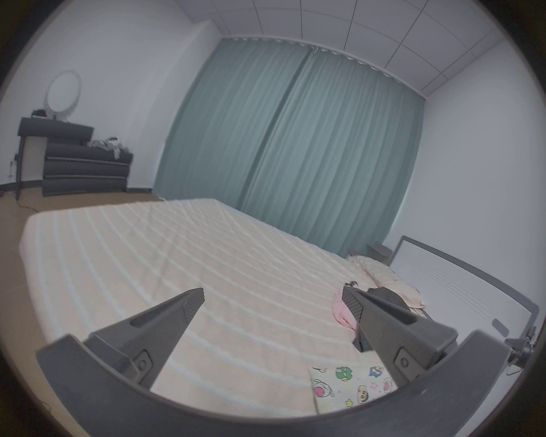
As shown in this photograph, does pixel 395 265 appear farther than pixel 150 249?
Yes

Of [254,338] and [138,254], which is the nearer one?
[254,338]

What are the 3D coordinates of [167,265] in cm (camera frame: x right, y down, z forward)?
(-33.4, 14.7, 39.8)

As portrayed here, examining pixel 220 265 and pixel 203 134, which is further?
pixel 203 134

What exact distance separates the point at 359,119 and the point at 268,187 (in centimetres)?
135.6

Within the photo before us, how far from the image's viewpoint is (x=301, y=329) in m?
0.370

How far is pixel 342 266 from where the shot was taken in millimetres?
1033

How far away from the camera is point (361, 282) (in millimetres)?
854

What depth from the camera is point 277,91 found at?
144.7 centimetres

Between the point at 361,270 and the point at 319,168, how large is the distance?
110.4 cm

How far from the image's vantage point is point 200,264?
0.484 metres

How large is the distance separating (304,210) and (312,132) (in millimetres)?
891

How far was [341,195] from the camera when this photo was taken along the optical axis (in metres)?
1.512

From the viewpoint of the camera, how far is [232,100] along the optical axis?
5.048 feet

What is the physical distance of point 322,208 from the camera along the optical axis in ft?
5.152

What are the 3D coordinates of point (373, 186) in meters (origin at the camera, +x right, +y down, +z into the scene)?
(1.156, -0.371, 1.469)

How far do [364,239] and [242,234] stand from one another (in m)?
1.506

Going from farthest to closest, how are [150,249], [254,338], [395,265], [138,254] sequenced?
[395,265]
[150,249]
[138,254]
[254,338]

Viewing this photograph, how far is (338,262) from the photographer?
108.7 centimetres

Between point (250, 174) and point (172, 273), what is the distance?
56.49 inches

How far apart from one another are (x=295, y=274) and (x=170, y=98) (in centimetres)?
260.3

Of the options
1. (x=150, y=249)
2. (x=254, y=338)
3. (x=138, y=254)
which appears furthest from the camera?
(x=150, y=249)

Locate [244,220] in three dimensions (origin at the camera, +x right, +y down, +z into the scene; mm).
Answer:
(-231, 12, 1194)
